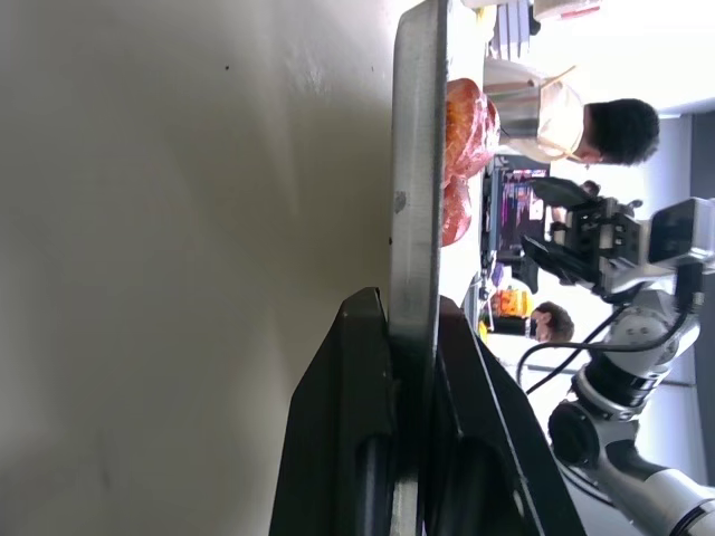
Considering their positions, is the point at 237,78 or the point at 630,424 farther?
the point at 630,424

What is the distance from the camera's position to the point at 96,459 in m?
0.079

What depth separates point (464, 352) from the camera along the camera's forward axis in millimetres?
70

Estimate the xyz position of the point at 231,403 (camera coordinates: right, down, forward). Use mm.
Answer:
(-30, 32, 106)

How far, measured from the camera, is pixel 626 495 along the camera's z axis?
39.4cm

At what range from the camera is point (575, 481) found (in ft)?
1.565

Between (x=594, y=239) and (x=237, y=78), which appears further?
(x=594, y=239)

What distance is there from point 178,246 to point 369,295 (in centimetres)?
4.0

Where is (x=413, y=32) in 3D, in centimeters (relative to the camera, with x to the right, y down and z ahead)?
(0.9, -3.6, 6.6)

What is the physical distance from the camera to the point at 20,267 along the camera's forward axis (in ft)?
0.214

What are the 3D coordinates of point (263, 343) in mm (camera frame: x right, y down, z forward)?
(-24, 19, 115)

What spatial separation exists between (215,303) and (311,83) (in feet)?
0.242

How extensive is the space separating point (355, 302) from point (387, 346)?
17mm

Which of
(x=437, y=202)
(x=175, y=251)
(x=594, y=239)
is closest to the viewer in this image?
(x=437, y=202)

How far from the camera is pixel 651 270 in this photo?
324 millimetres

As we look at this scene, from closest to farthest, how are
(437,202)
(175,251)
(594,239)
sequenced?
(437,202) → (175,251) → (594,239)

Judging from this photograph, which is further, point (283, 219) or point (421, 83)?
point (283, 219)

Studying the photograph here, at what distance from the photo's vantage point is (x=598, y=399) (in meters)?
0.415

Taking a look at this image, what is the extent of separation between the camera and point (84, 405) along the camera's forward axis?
0.075 m

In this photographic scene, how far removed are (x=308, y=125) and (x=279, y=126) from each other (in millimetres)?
15

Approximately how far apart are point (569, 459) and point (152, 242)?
1.543ft

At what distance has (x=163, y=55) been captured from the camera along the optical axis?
8.5 cm

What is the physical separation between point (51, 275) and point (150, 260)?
0.018 m
